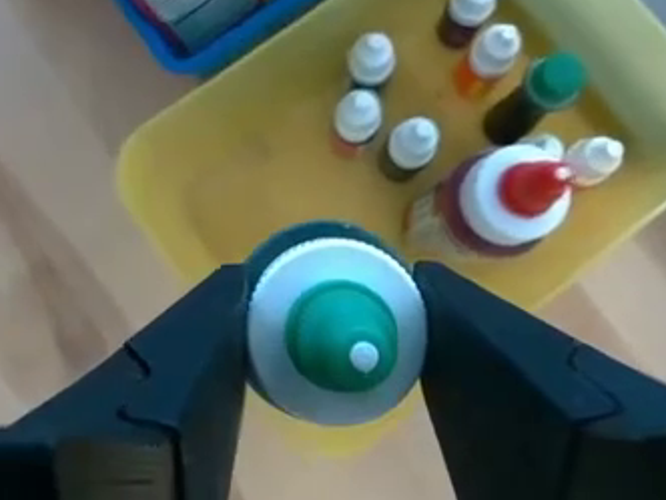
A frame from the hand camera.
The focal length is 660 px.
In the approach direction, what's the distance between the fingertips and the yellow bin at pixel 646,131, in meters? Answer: 0.153
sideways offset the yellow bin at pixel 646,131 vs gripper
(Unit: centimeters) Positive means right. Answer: 13.4
